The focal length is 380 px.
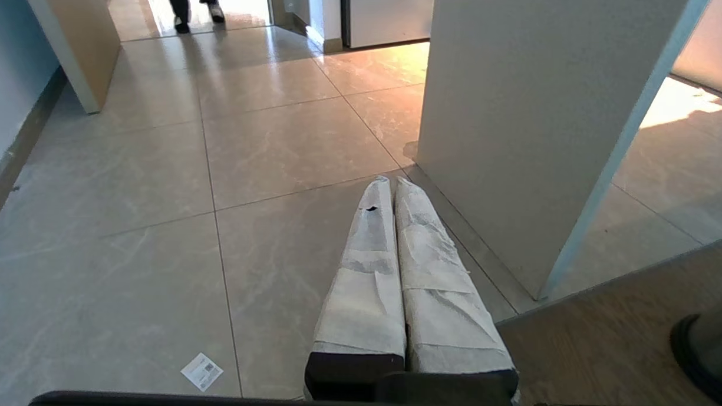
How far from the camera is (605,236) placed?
1.070 m

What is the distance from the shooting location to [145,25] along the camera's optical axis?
2.584m

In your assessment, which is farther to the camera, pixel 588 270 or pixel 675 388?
pixel 588 270

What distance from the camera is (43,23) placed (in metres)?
1.340

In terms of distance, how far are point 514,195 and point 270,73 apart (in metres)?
1.482

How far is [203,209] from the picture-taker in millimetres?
1130

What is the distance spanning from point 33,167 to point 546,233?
1.592 m

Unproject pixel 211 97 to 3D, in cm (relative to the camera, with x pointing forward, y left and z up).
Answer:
(172.8, 67.9, 47.6)

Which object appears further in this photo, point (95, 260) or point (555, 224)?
point (95, 260)

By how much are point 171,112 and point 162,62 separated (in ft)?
2.143

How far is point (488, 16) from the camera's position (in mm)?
813

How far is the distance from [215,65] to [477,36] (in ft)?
5.274

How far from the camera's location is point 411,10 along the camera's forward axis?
2215 millimetres

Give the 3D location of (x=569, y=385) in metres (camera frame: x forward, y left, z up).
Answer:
(0.747, -0.409, -0.360)

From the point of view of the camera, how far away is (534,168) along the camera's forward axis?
794mm

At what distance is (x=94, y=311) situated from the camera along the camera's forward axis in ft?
2.790

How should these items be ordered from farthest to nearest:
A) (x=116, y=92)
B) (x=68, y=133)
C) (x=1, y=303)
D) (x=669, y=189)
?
(x=116, y=92) → (x=68, y=133) → (x=669, y=189) → (x=1, y=303)

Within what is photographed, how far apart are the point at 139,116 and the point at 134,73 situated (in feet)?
1.660

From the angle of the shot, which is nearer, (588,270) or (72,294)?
(72,294)

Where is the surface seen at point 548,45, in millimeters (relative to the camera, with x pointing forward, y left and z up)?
(688, -332, 280)

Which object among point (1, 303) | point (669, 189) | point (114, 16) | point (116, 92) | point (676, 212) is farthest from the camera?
point (114, 16)

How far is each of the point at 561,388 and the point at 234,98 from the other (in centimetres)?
160.5

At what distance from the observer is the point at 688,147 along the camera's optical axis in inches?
57.82
